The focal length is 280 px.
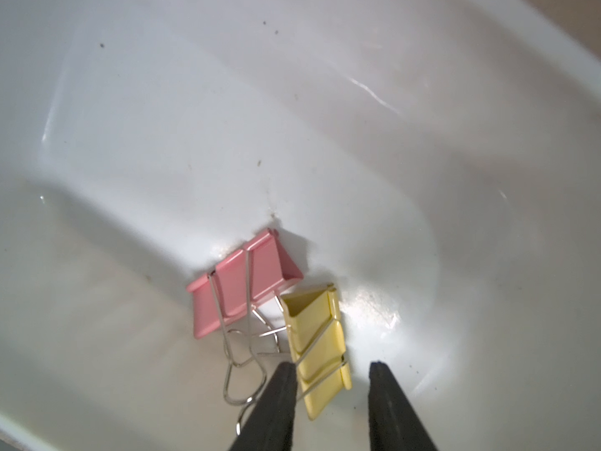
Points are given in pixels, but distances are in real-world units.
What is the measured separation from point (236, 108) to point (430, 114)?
83mm

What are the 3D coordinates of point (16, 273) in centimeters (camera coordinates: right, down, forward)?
(-11.5, 1.8, 12.9)

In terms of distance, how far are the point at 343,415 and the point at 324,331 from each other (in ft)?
0.151

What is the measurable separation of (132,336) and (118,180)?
0.068 meters

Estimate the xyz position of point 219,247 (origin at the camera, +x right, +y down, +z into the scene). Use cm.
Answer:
(-3.9, 1.0, 14.4)

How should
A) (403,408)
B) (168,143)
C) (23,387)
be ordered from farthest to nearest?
1. (168,143)
2. (23,387)
3. (403,408)

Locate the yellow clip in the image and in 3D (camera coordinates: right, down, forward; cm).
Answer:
(317,333), at (0.9, 4.6, 13.1)

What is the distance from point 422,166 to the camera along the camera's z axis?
0.117 metres

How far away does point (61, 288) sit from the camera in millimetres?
135

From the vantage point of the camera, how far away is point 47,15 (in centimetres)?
12.0

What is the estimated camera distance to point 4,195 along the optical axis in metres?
0.133

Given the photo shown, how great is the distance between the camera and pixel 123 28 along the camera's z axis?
0.128 metres

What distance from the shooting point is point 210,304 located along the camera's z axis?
0.467 ft

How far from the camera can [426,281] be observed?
5.10 inches

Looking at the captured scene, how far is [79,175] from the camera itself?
0.480 feet

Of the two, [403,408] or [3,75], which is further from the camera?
[3,75]

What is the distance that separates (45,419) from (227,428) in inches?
2.35

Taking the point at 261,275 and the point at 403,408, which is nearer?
the point at 403,408
